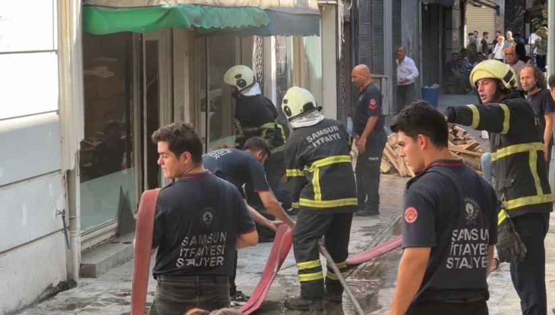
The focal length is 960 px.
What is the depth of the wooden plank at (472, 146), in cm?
1554.7
